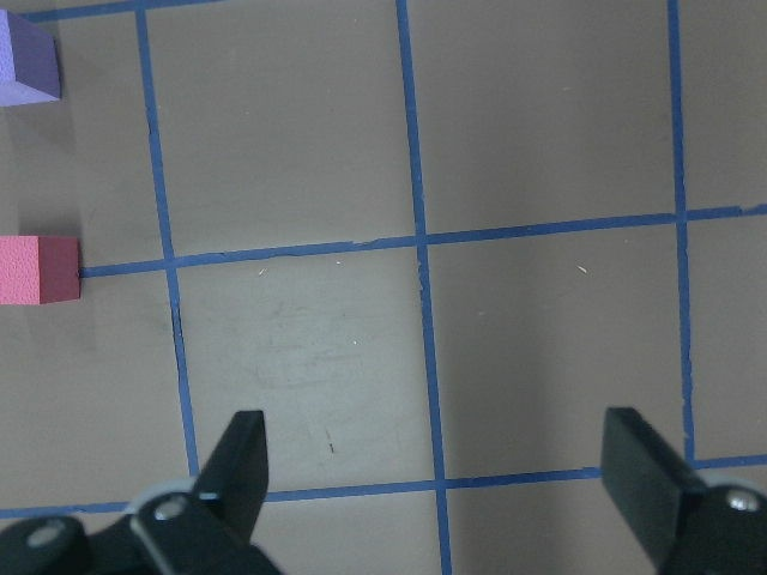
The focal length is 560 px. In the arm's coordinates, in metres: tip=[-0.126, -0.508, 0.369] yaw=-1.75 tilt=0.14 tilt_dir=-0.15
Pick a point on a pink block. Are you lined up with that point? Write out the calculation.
Pink block: at (37, 271)
Going straight down, the gripper lands at: (417, 301)
Gap right in the picture ≈ -0.323 m
Gap up in the picture ≈ 0.036 m
Picture right, in the arm's axes = (cos(yaw), sin(yaw)) = (cos(-1.75), sin(-1.75)) = (-0.178, -0.984)
Picture up, in the arm's axes = (-sin(yaw), cos(yaw)) = (0.984, -0.178)
Move = gap right · picture right + gap up · picture up = -0.323 · (-0.178, -0.984) + 0.036 · (0.984, -0.178) = (0.093, 0.311) m
Goal = tip + move = (-0.126, -0.508) + (0.093, 0.311) = (-0.033, -0.197) m
Length of the move = √(0.093² + 0.311²) = 0.325 m
Lined up (within 0.02 m)? 0.325 ≥ 0.02, so no
